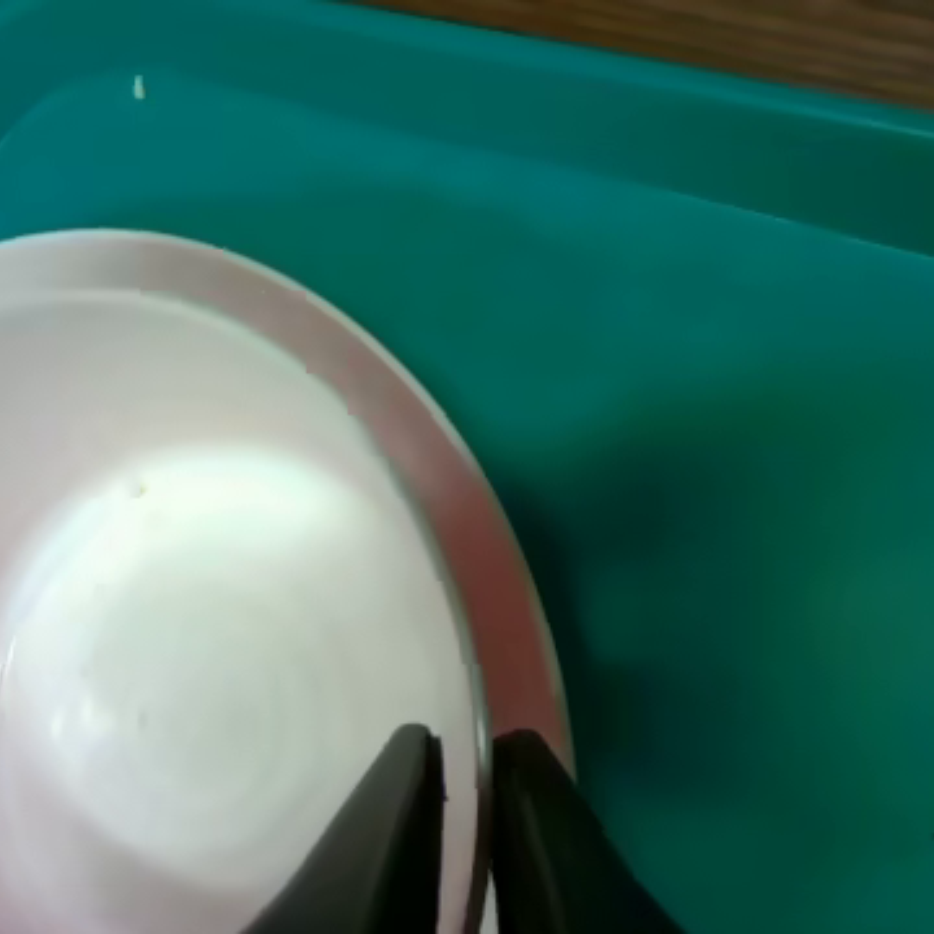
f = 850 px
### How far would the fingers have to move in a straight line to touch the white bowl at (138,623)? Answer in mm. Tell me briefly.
The fingertips are 69 millimetres from the white bowl at (138,623).

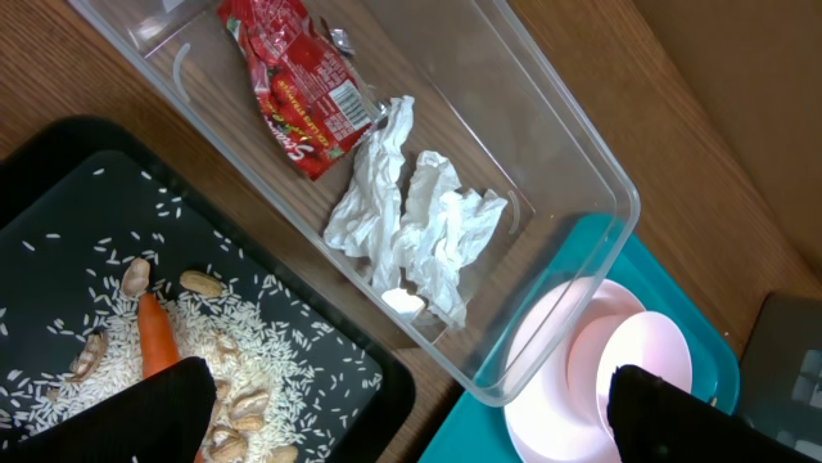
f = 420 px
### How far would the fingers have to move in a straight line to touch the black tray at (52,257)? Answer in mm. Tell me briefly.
The fingertips are 258 millimetres from the black tray at (52,257).

